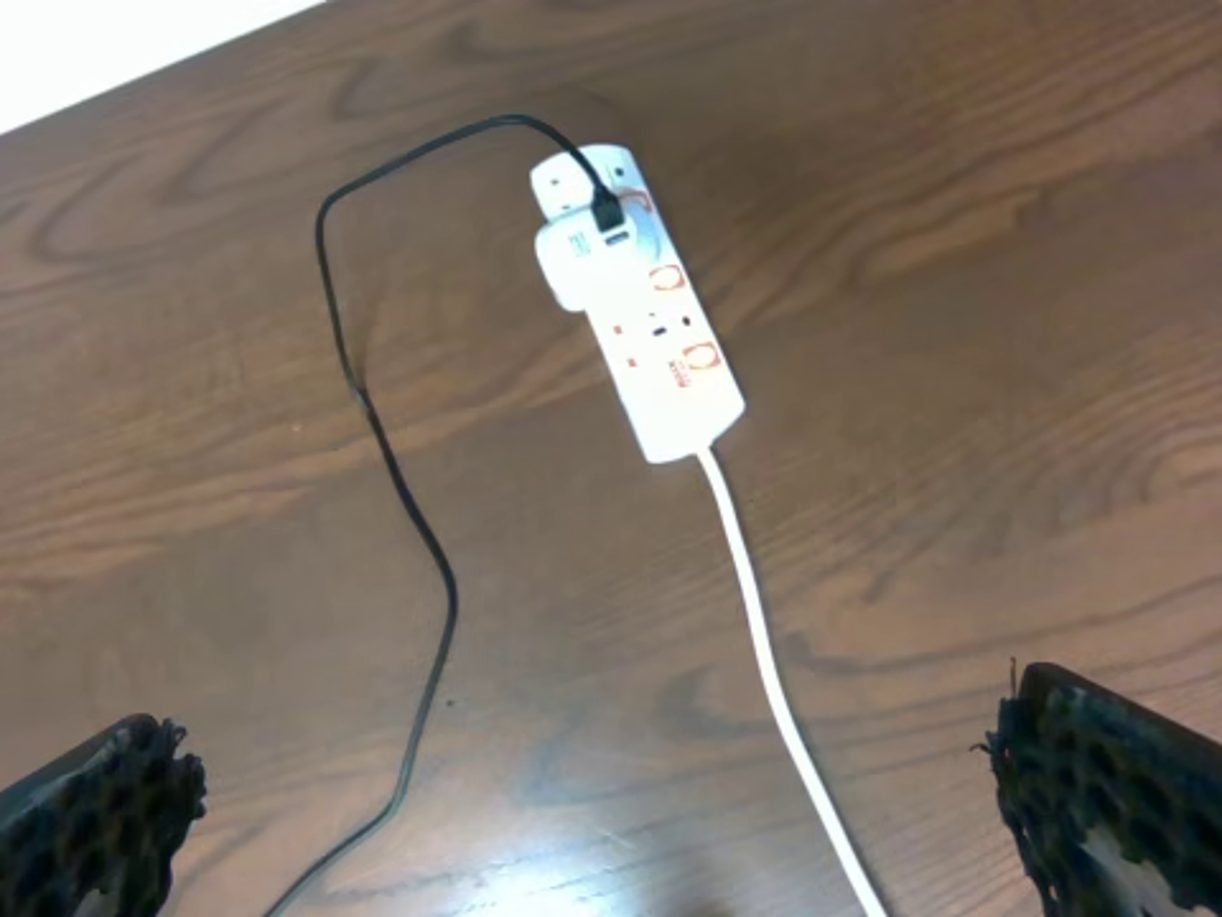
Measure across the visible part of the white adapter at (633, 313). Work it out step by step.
True size ≈ 20.9 cm
Endpoints: (561, 153), (697, 452)
Apparent size = √((697 - 561)² + (452 - 153)²) = 328 px
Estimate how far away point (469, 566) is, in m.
0.502
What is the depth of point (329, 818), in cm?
48.1
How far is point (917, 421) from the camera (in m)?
0.487
